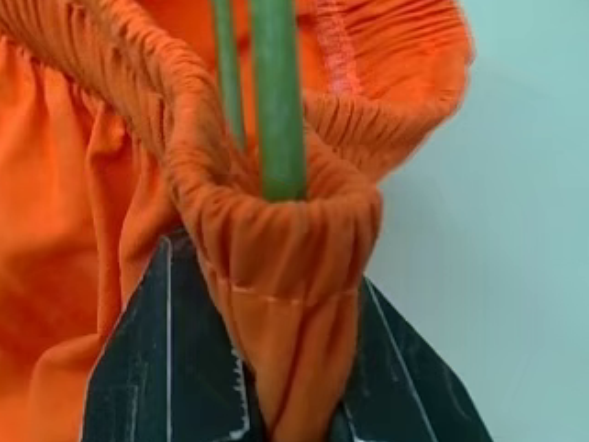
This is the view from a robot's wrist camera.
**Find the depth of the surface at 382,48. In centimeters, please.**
Approx. 18.8 centimeters

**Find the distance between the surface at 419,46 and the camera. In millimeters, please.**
Approx. 185 millimeters

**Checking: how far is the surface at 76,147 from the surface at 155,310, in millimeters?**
Approx. 51 millimeters

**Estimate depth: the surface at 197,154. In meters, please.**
Approx. 0.068 meters

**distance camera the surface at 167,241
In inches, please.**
Approx. 3.0 inches

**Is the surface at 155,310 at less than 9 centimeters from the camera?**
Yes

